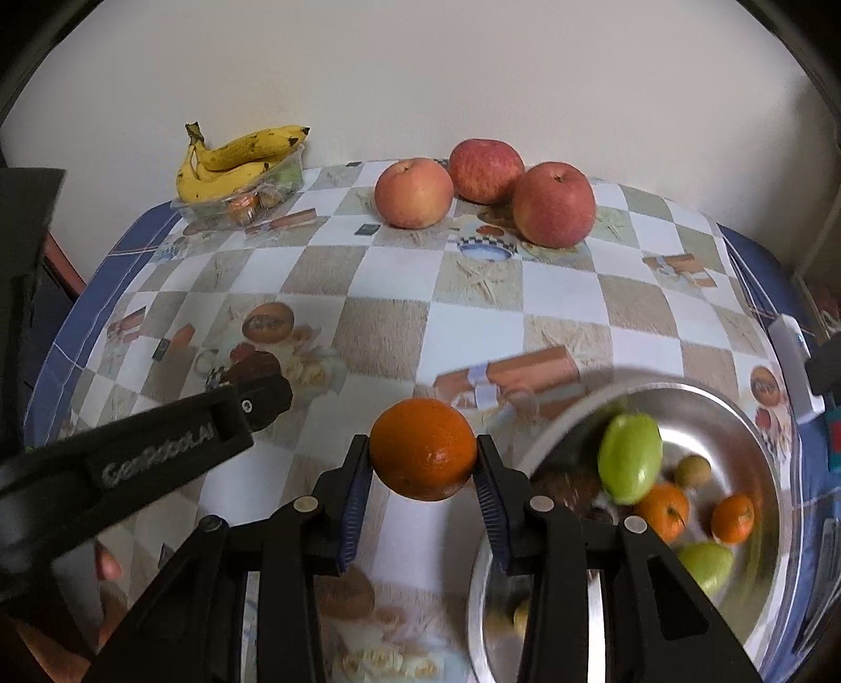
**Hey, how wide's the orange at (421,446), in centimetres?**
4 centimetres.

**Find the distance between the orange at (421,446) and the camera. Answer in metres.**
0.10 metres.

